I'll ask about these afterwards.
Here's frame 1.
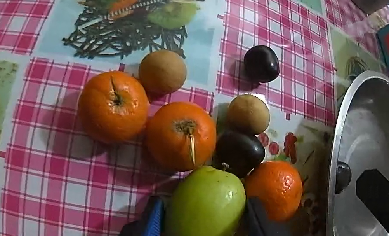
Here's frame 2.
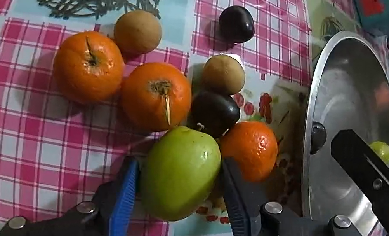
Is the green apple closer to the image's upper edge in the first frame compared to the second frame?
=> no
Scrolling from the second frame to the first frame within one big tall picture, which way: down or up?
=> up
